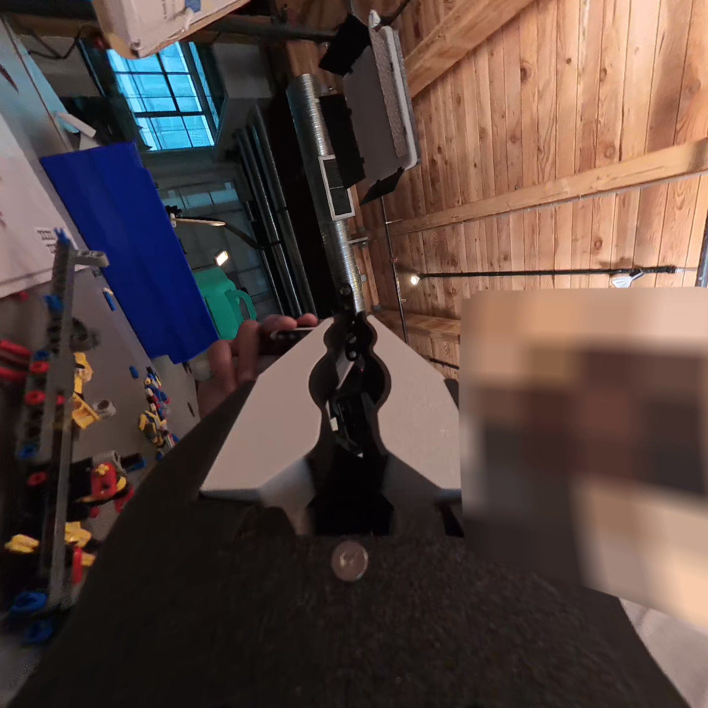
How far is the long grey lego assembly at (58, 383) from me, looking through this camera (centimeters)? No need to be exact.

14 centimeters

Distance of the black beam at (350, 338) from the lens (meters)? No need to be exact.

0.14 meters

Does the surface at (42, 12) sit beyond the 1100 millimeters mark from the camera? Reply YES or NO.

NO

